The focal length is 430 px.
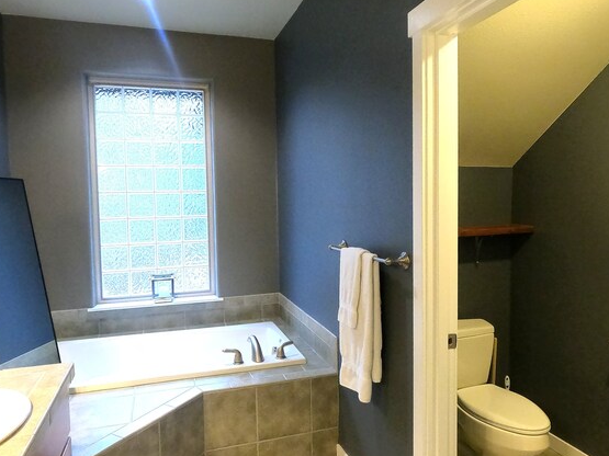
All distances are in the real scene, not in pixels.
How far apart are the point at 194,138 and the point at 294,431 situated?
2198 mm

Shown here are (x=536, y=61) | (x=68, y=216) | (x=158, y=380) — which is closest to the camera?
(x=536, y=61)

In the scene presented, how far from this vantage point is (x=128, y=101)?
3.13 m

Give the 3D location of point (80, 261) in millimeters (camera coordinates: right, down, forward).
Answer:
(-1597, 238, 3018)

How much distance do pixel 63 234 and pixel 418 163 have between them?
2570mm

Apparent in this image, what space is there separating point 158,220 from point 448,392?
246 centimetres

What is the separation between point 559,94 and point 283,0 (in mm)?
1674

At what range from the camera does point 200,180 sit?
3.32 meters

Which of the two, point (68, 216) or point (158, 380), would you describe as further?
point (68, 216)

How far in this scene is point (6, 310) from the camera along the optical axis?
199cm

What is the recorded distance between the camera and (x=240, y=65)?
128 inches

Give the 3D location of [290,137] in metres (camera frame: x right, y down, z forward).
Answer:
(-0.10, -0.65, 3.04)

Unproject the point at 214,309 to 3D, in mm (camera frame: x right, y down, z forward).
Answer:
(-698, 633, 3297)

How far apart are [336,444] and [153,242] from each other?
76.2 inches

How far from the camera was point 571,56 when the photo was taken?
1967 mm

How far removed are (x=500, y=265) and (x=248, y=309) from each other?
6.11 feet

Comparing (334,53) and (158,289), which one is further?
(158,289)

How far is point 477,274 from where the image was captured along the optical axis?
8.63ft

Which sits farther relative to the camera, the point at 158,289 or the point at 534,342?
the point at 158,289

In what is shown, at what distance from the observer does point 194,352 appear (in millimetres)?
3081

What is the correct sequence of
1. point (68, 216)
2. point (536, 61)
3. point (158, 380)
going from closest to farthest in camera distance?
point (536, 61)
point (158, 380)
point (68, 216)

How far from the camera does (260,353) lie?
2.54 metres

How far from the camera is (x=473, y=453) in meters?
2.42
